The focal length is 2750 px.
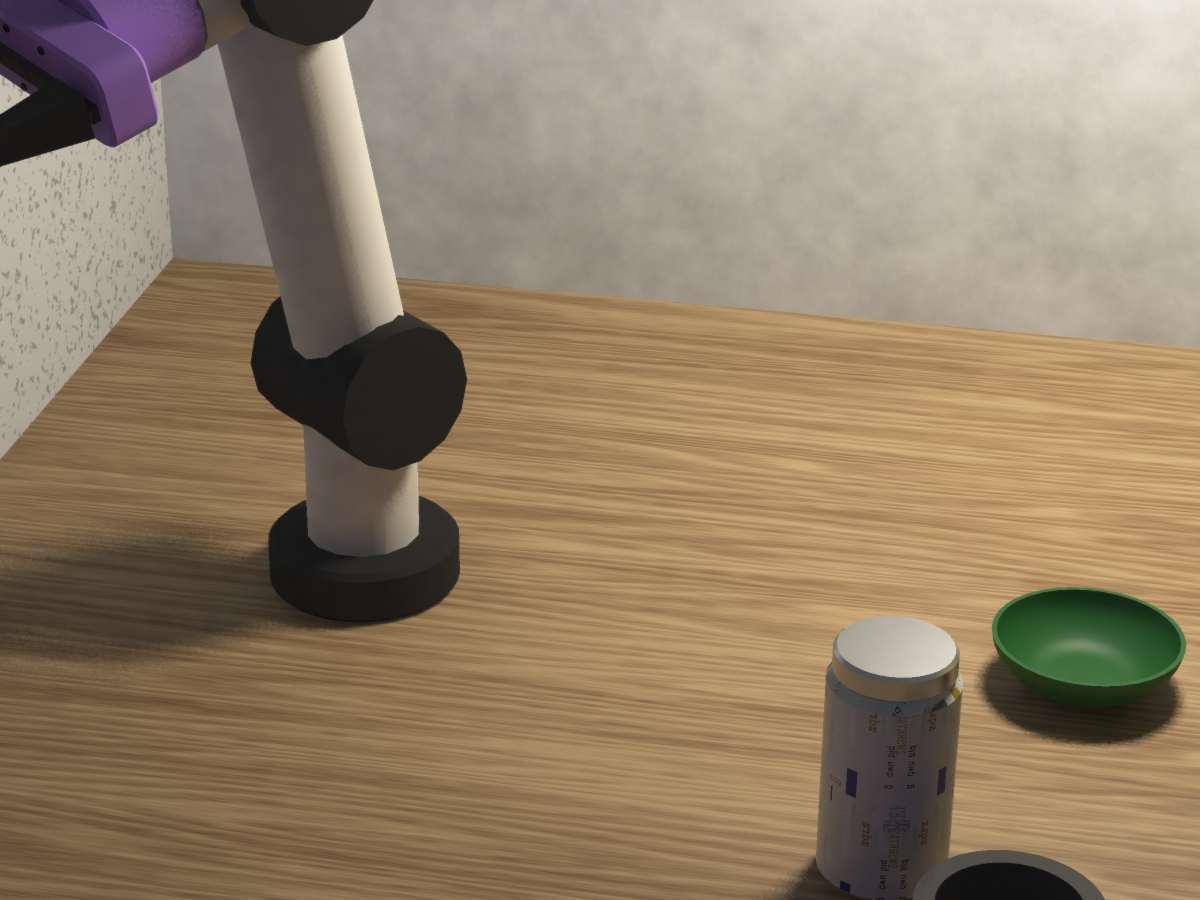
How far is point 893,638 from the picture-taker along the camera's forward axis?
142.5 cm

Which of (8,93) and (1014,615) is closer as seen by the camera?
(1014,615)

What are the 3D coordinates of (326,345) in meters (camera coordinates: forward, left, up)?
(1.642, 0.164, 0.062)

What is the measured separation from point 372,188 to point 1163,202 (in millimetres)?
695

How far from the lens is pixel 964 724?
5.288 ft

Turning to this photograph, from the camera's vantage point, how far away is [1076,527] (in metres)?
1.828

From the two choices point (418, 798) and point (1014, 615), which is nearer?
point (418, 798)

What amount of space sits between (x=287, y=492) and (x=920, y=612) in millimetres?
441

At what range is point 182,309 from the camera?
212.8cm

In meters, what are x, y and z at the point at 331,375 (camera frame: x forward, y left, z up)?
(1.639, 0.160, 0.044)

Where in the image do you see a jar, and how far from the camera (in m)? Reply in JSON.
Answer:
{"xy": [888, 756], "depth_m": 1.407}

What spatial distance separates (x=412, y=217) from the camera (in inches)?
85.06

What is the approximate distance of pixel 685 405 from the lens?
1.986 meters

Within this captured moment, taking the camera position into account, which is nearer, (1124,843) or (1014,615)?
(1124,843)

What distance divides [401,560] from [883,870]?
412 mm

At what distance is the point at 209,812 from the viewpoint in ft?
5.003

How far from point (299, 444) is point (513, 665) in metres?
0.333

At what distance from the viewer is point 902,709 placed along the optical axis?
4.583ft
